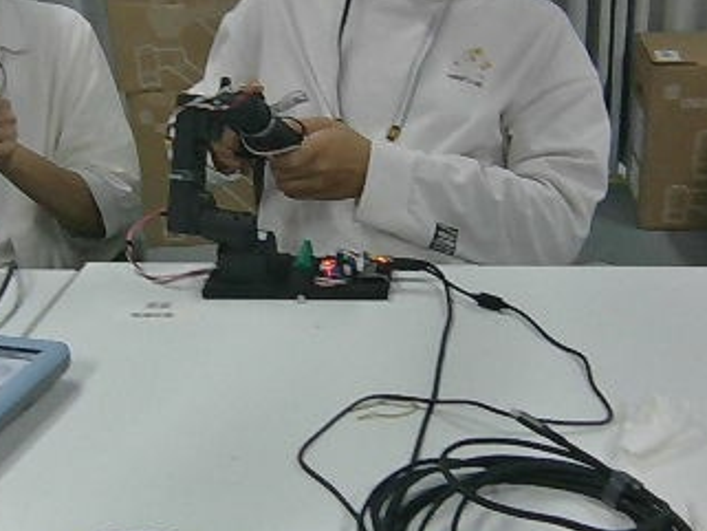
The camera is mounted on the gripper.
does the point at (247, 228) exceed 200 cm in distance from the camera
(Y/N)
N
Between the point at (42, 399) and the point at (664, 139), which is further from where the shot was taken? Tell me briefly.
The point at (664, 139), by depth.
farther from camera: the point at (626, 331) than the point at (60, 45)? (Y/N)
N
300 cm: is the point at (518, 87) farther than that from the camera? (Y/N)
N
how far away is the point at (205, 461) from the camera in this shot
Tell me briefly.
The depth is 80.5 cm.
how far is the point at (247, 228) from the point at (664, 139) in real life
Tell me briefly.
Estimated: 202.0 cm.
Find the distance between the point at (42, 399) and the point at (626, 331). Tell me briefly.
Roughly 53.7 cm.
